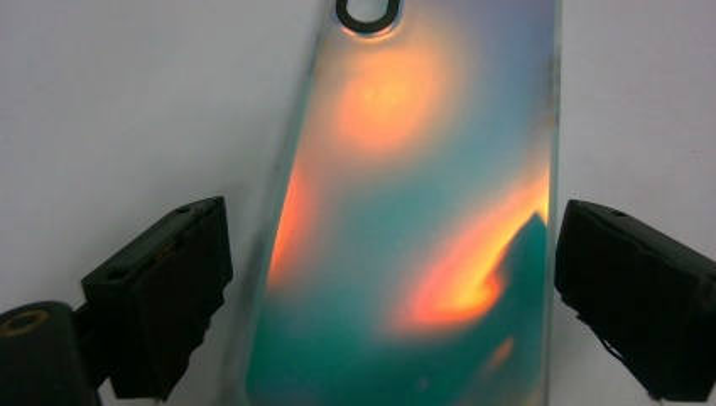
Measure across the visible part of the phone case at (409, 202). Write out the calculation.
True size ≈ 7.7 cm
Opposite edges: (286, 198), (547, 208)
Size in the image = √((547 - 286)² + (208 - 198)²) = 261 px
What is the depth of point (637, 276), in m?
0.066
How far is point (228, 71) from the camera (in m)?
0.120
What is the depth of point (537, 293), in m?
0.100
